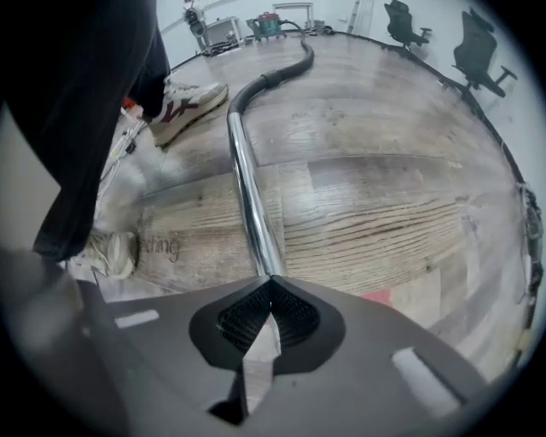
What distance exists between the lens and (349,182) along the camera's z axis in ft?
0.542

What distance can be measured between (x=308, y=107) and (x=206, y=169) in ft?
0.802

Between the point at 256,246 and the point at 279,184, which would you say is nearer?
the point at 256,246

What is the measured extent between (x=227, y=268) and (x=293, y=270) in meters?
0.089

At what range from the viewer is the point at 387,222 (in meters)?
0.140

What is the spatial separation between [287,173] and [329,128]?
0.123m

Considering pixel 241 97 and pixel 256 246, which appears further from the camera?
pixel 241 97

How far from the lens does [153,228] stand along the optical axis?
0.705 ft

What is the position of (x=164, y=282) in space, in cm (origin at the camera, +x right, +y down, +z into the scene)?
(-19.7, 12.1, 18.1)

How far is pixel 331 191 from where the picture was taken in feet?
0.548

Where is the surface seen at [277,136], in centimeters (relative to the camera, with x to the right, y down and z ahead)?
(0.9, -13.9, 21.1)

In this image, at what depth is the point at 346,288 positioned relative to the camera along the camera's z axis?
131 mm

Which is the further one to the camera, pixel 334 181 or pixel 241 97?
pixel 241 97

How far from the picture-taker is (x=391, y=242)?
0.133 m

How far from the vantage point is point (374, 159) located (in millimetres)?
167

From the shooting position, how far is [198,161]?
9.21 inches

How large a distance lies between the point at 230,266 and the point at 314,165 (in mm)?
188

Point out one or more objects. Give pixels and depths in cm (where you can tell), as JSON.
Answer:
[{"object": "chrome tube", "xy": [250, 197], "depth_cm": 16.4}, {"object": "black hose", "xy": [287, 71]}, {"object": "sneaker", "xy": [184, 101]}, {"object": "plank floor", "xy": [385, 154], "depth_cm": 16.5}]
